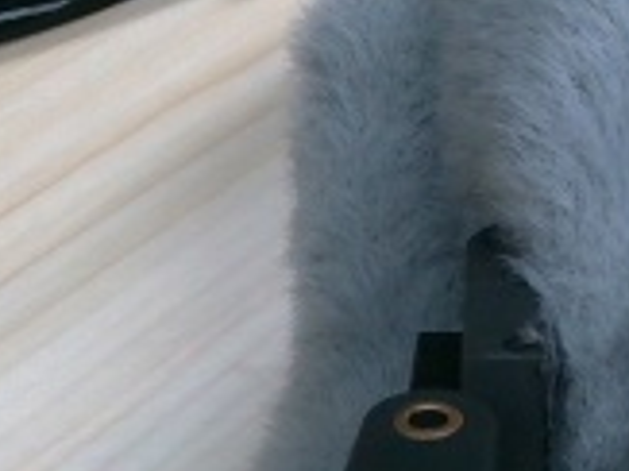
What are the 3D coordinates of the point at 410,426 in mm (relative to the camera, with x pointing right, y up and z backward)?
(9, -17, -73)

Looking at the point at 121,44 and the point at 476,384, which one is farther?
the point at 121,44

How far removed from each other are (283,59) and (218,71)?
0.016 metres

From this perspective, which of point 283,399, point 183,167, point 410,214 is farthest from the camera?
point 183,167

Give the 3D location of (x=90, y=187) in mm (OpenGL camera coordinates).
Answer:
(-49, 11, -208)

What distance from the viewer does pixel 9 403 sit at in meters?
0.189

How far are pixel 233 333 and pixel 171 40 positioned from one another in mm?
79

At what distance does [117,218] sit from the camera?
0.204 metres

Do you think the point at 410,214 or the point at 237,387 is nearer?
the point at 410,214

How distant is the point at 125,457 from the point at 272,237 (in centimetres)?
5.5

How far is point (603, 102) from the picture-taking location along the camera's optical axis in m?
0.089

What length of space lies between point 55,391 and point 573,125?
13.5 centimetres

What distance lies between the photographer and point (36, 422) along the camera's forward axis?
0.187 metres

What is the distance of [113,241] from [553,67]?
133mm

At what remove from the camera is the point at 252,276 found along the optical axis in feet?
0.642

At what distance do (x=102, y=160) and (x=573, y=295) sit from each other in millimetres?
146

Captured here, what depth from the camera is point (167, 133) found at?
0.212 m

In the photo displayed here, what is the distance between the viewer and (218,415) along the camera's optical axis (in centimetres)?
18.4

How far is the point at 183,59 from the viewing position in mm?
220

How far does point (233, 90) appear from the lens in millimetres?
215

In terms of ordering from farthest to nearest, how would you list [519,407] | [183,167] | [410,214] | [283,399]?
[183,167] > [283,399] > [410,214] > [519,407]

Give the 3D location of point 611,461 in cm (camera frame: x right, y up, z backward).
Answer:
(3.0, -2.3, -8.0)
